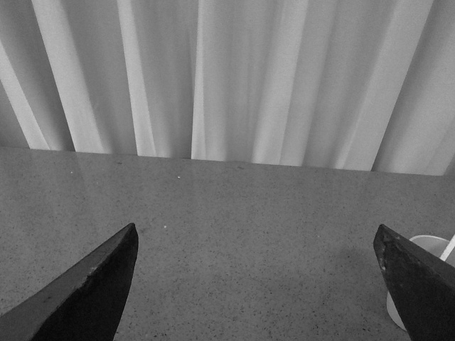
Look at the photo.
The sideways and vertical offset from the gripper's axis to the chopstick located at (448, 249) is 22.4 cm right and 14.7 cm down.
